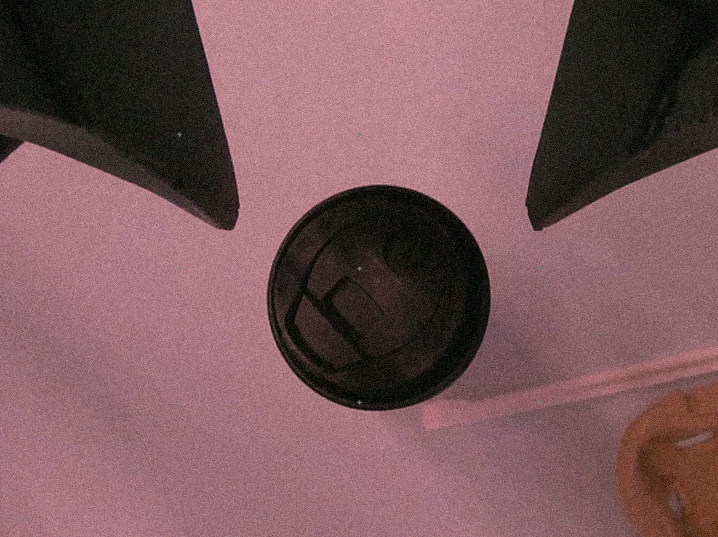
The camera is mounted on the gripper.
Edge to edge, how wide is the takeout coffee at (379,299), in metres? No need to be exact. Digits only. 0.08
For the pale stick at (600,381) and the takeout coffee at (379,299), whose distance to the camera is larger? pale stick
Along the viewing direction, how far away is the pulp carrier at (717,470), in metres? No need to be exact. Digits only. 0.24
